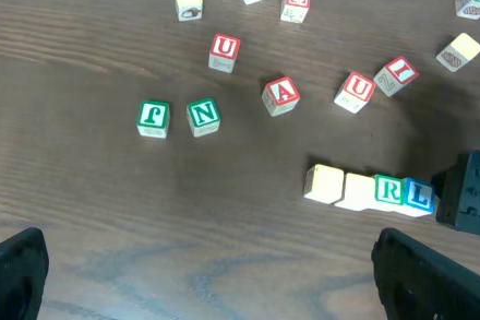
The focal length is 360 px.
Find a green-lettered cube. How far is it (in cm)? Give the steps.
Position in the image: (153, 119)
Opposite edges: (151, 135), (155, 102)
Size in pixels = sqrt((155 - 151)^2 + (135 - 102)^2) = 33 px
True size ≈ 3.6 cm
Depth = focal length * true size / size in pixels = 360 * 3.6 / 33 = 39.3 cm
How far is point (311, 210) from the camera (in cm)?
37.5
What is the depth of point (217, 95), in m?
0.420
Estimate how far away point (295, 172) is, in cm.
39.0
